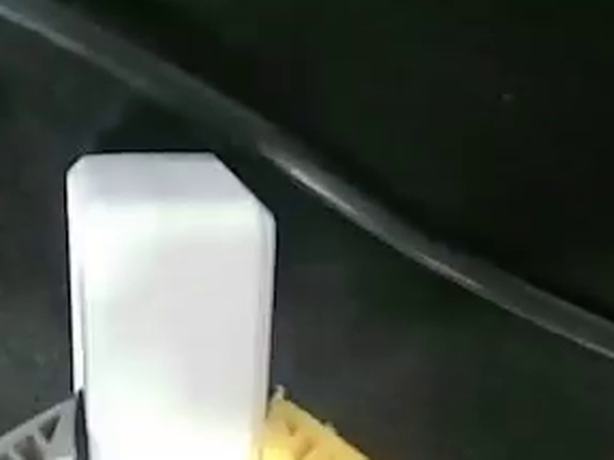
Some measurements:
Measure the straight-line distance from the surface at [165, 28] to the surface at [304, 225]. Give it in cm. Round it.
Somewhere around 4 cm.
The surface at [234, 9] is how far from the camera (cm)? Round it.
Its depth is about 15 cm.
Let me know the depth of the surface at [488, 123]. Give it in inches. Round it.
Maybe 6 in.
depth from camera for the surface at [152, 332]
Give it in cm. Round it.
12 cm, roughly.
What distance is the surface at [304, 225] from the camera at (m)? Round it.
Maybe 0.17 m.
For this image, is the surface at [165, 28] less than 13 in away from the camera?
yep
